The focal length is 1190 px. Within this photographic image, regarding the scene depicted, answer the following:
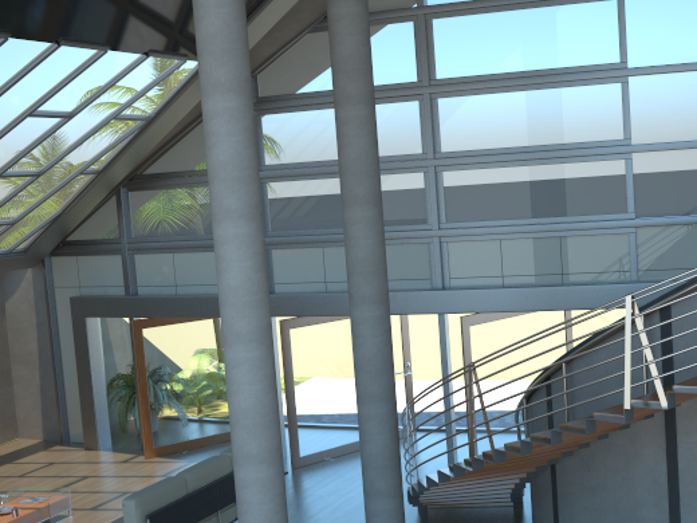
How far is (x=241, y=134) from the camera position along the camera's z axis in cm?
886

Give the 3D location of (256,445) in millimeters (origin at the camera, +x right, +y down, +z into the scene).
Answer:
(-685, 1387, 8985)

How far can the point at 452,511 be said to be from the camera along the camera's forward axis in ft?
42.6

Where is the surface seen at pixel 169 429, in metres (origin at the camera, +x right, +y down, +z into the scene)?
(-2.54, 2.40, 17.16)

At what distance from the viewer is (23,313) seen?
744 inches

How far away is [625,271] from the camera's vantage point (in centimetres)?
1410

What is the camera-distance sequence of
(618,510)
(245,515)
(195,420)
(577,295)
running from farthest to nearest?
(195,420)
(577,295)
(618,510)
(245,515)

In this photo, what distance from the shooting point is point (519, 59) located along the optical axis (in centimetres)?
1434

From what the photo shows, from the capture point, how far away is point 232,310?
893cm

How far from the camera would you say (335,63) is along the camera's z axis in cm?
1096

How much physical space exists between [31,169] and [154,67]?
2193 millimetres

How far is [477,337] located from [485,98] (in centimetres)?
293

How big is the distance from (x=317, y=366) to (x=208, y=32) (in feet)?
25.3

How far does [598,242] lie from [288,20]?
4.67 m

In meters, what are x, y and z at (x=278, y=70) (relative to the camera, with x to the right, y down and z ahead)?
(-0.90, -2.49, 15.76)

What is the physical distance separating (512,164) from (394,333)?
3496 millimetres

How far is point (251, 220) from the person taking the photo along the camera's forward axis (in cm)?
891

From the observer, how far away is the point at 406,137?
49.2 feet

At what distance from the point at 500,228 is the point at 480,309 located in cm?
102

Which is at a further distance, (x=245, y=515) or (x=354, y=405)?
(x=354, y=405)

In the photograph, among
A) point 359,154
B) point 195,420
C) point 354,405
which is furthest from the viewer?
point 195,420

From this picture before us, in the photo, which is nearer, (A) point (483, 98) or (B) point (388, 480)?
(B) point (388, 480)

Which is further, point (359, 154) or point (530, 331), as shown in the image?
point (530, 331)
